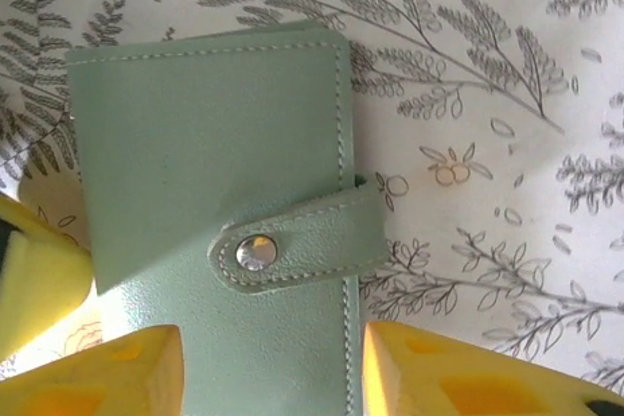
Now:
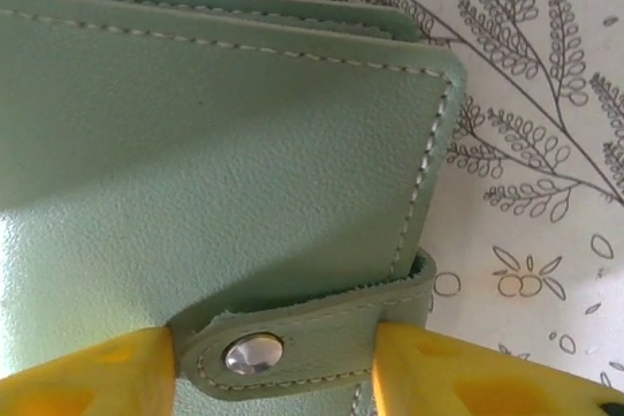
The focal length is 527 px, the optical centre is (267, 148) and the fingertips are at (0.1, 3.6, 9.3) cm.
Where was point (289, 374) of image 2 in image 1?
[287, 270]
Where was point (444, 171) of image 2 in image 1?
[361, 101]
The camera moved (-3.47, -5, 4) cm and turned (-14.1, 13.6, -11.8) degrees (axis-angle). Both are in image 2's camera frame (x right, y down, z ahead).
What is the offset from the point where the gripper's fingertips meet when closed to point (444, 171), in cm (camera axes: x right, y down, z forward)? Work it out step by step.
Same point in image 1: (361, 101)
Lens distortion: small
Without the rotation = (361, 101) rotated by (14.1, -13.6, 11.8) degrees = (258, -25)
Disparity in y = -25 - 171 = -196 px
Pixels from centre = -25 - 148 = -173 px
Depth = (focal length * move down - pixels from centre * move ahead) / disparity = (527 * (-5) - (-173) * 4) / (-196) = (-2635 - (-692)) / (-196) = -1943 / (-196) = 9.9 cm
Right of the camera = (x - centre x) * depth / focal length = (444 - 267) * 9.9 / 527 = 3.3 cm
Down from the camera = (y - centre y) * depth / focal length = (171 - 148) * 9.9 / 527 = 0.4 cm
Offset = (right, down, depth) - fingertips = (3.3, 0.4, 9.9) - (0.1, 3.6, 9.3) = (3.2, -3.2, 0.6) cm
Between the fingers? no
